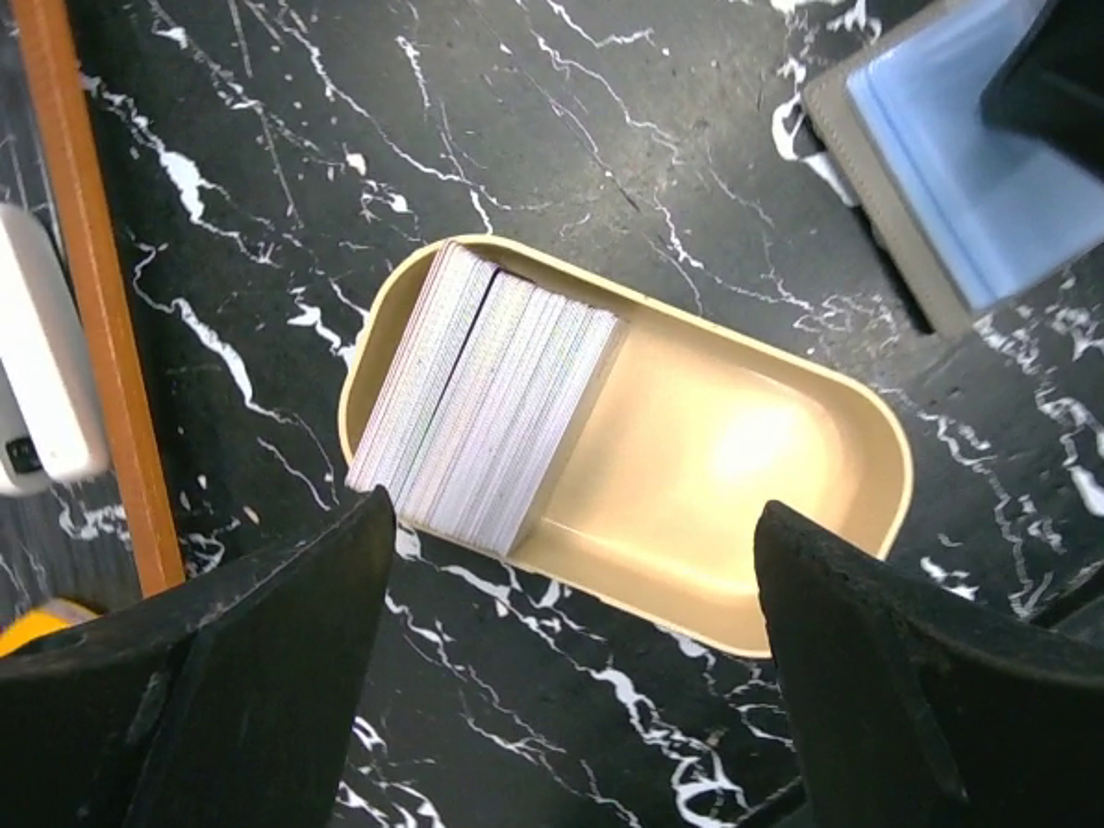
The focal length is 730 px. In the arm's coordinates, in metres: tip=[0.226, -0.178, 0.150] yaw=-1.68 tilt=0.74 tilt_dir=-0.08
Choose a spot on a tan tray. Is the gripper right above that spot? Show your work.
Tan tray: pixel (710, 425)
Spot straight below the gripper: (585, 428)
Error right in the picture ≈ 0.046 m
Error up in the picture ≈ -0.001 m
Picture right, in the arm's axes = (cos(yaw), sin(yaw)) = (cos(-1.68), sin(-1.68)) = (-0.109, -0.994)
Picture up, in the arm's axes = (-sin(yaw), cos(yaw)) = (0.994, -0.109)
Move = error right · picture right + error up · picture up = 0.046 · (-0.109, -0.994) + (-0.001) · (0.994, -0.109) = (-0.006, -0.046) m
New position = tip + move = (0.226, -0.178) + (-0.006, -0.046) = (0.220, -0.224) m
Distance to move = √((-0.006)² + (-0.046)²) = 0.046 m
Lined up (within 0.02 m)? 0.046 ≥ 0.02, so no
